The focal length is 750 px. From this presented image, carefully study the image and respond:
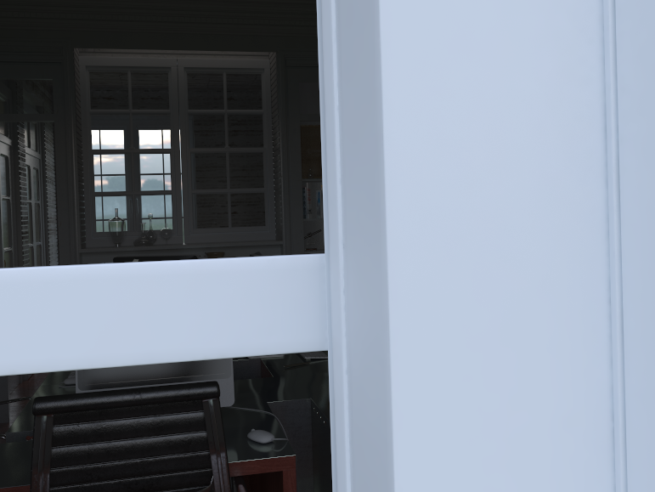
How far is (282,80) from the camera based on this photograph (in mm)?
5753

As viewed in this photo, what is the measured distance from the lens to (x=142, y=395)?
5.84 feet

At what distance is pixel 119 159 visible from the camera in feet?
19.3

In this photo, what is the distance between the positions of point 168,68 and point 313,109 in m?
2.39

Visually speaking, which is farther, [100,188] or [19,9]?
[100,188]

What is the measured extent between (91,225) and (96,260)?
0.99 feet

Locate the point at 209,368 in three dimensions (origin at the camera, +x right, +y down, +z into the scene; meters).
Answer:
(-0.38, 0.39, 2.45)

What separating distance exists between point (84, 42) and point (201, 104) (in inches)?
39.0

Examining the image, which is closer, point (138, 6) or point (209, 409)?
point (209, 409)

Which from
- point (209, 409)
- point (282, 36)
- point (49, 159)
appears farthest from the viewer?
point (49, 159)

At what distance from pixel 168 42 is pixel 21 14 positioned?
101 centimetres

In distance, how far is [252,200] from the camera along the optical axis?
6119 mm

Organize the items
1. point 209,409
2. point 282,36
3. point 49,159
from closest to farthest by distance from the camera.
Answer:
point 209,409 → point 282,36 → point 49,159

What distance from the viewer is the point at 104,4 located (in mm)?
5378

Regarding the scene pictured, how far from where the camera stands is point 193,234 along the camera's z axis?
602cm

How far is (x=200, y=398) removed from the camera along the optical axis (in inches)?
71.5

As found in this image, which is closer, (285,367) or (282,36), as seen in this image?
(285,367)

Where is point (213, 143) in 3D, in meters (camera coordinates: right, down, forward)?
(-0.91, -0.82, 6.04)

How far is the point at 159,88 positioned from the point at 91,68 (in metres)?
0.52

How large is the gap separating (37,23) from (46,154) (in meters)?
3.27

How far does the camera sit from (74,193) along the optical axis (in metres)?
5.48

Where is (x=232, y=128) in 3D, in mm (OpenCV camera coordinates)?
(-768, -945, 6063)

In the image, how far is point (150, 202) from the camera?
595cm
